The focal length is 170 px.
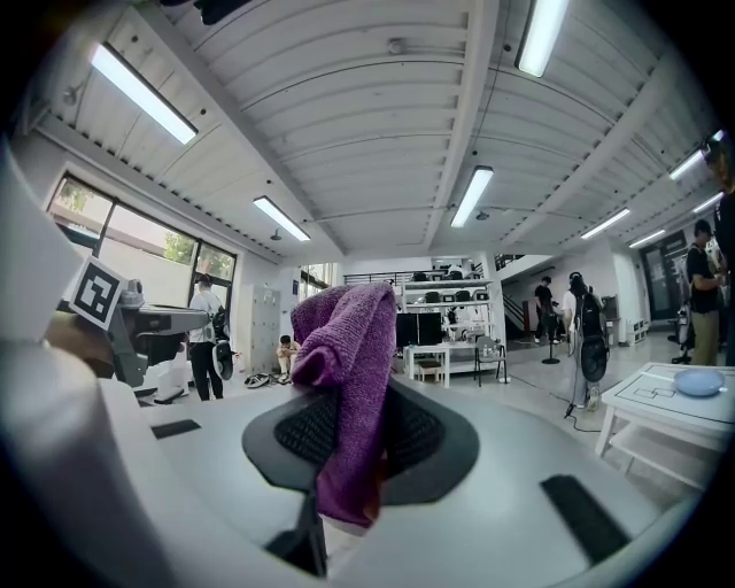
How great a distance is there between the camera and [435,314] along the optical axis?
257.3cm

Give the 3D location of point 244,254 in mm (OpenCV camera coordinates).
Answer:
(-2827, -847, 3497)

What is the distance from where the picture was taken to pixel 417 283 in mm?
3386

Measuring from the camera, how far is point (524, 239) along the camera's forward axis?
10.796 feet

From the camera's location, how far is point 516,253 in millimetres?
3517

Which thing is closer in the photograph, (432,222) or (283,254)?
(432,222)

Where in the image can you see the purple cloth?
(346, 379)

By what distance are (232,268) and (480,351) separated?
18.242 feet

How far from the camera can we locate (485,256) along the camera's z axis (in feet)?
12.148

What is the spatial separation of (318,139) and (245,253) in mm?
3193

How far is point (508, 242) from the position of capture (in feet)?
11.122

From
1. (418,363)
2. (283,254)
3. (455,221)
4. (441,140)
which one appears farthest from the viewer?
(283,254)

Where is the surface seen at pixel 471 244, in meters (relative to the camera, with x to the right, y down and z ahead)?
(2.579, -1.157, 3.833)

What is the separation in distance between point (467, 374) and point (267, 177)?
487.0 centimetres

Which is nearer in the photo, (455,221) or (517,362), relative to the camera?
(455,221)

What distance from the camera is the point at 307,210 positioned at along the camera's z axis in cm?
241.9

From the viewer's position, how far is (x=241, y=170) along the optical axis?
1672 mm

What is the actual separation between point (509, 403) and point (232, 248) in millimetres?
5670
